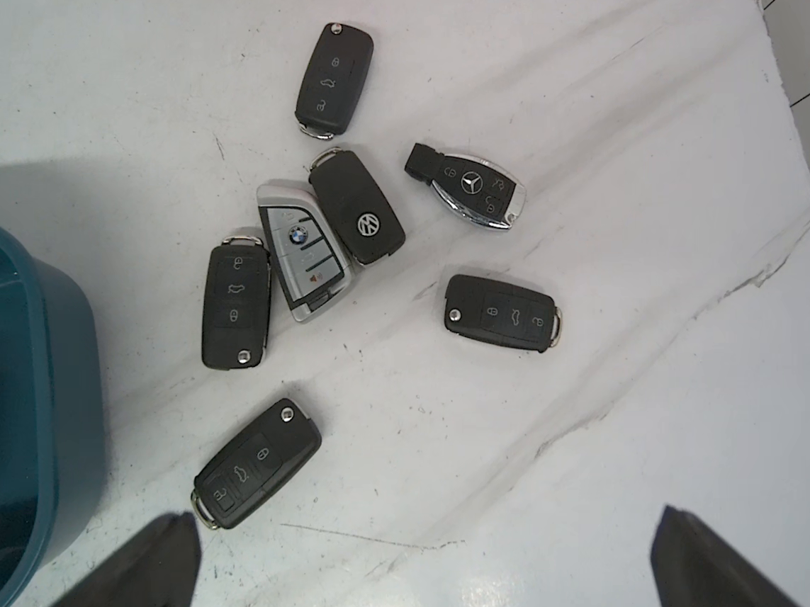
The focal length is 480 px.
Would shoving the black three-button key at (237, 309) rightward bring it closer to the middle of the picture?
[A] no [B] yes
B
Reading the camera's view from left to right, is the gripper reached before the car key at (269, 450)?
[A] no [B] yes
A
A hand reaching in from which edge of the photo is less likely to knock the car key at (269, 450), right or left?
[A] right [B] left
A
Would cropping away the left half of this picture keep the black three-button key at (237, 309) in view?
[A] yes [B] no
B
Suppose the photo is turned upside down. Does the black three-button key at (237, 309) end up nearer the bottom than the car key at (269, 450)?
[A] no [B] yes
B
